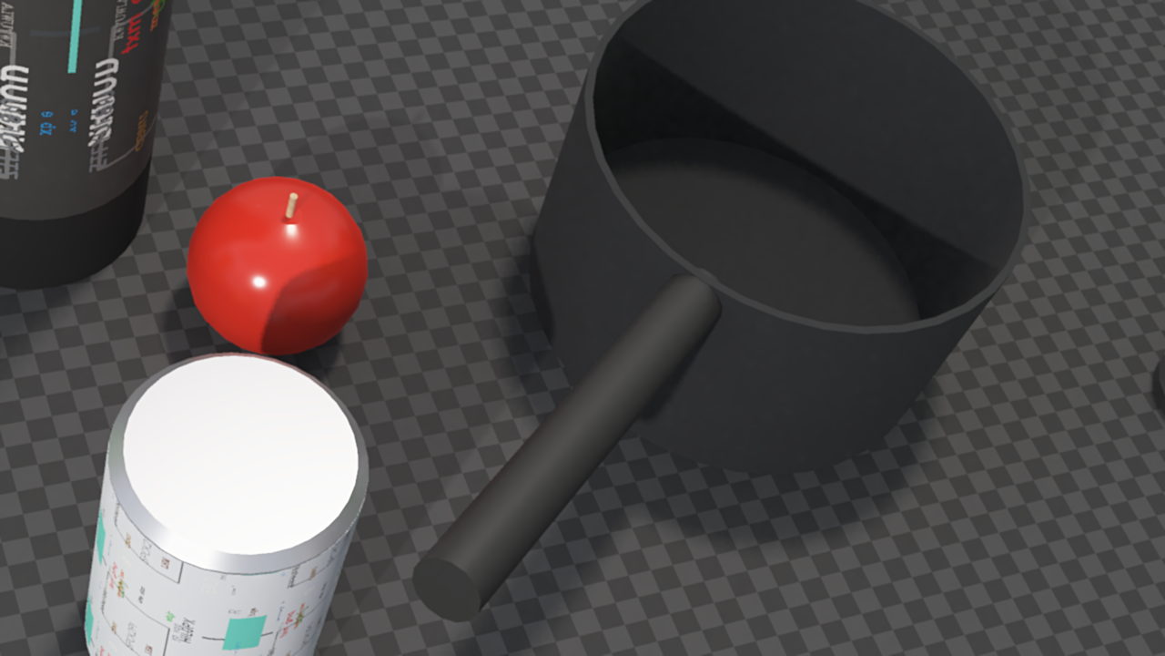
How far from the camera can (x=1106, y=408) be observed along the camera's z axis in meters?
0.818

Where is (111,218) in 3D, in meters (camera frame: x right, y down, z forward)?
(-0.166, -0.039, 0.710)

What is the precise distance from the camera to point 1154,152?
0.918 metres

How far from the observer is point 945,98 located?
0.783 meters

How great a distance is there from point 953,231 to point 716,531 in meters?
0.160

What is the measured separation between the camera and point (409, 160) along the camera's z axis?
800mm

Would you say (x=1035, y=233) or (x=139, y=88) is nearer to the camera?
(x=139, y=88)

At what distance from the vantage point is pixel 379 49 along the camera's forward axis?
0.831m

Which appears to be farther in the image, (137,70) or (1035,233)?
(1035,233)

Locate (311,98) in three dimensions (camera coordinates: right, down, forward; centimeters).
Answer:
(-10.8, -9.1, 80.6)

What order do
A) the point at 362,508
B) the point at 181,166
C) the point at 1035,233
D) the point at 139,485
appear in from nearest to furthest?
the point at 139,485 < the point at 362,508 < the point at 181,166 < the point at 1035,233

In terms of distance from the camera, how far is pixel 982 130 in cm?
77.0

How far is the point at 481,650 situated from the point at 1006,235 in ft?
0.811

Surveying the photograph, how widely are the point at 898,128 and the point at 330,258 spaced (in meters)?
0.248

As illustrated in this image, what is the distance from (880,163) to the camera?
2.697 ft

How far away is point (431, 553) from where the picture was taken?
557 mm

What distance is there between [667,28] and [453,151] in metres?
0.101
